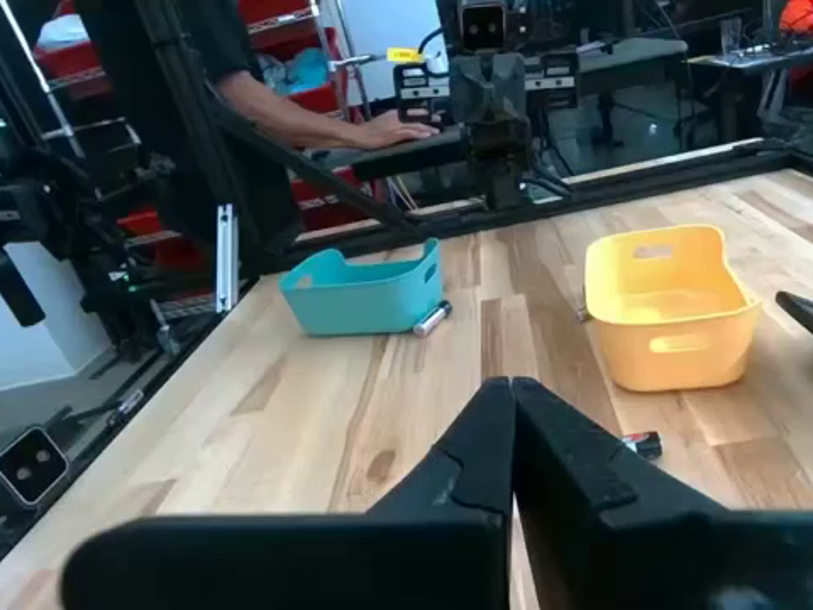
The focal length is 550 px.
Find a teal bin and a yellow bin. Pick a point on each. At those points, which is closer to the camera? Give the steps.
Teal bin: at (349, 299), depth ≈ 50.9 cm
Yellow bin: at (674, 270), depth ≈ 44.8 cm
Comparison: 44.8 < 50.9
Closer: yellow bin
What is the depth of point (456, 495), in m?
0.061
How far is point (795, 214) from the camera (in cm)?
56.9
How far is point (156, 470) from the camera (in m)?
0.407
